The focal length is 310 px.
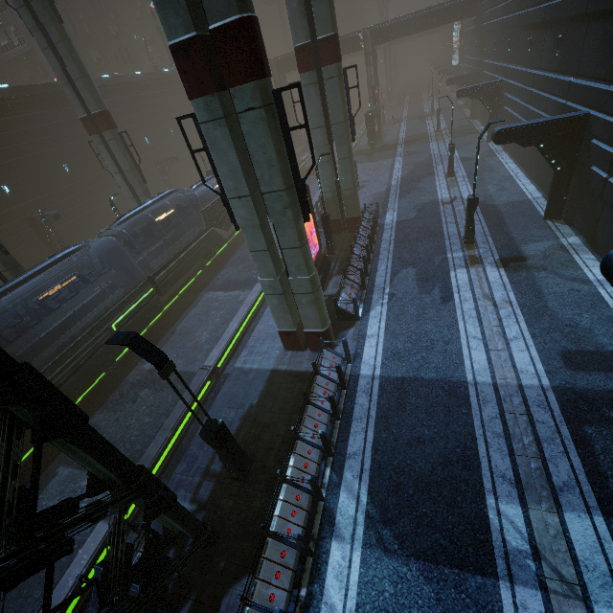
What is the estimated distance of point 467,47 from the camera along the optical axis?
45.0m

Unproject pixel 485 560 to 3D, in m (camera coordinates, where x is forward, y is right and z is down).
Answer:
(6.55, 3.82, 5.44)

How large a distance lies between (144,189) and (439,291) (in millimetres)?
21697

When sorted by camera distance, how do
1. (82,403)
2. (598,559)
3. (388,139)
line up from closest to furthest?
(598,559) → (82,403) → (388,139)

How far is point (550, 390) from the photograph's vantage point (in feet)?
30.0

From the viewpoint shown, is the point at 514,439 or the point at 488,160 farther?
the point at 488,160

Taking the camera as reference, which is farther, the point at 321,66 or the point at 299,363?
the point at 321,66

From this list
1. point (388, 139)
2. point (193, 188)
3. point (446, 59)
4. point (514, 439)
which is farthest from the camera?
point (446, 59)

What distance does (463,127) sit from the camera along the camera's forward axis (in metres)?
36.4

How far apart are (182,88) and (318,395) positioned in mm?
52663

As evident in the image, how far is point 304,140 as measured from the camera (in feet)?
177

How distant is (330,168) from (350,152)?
4.56 ft

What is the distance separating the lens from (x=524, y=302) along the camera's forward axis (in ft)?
39.9

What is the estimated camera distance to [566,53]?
1583 cm

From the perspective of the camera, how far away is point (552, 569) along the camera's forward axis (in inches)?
245

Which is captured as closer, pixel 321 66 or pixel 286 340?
pixel 286 340

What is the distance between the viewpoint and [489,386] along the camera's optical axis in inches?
382

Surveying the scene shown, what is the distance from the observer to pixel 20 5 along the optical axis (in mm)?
17094

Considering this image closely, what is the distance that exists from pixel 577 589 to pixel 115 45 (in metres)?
68.6

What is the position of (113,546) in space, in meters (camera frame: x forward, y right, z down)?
(6.48, -4.08, 5.07)

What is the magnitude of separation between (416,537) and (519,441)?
379 cm

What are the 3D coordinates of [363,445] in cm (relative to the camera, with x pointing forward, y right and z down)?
(910, 169, 414)

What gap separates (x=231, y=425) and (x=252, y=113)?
9.57 meters
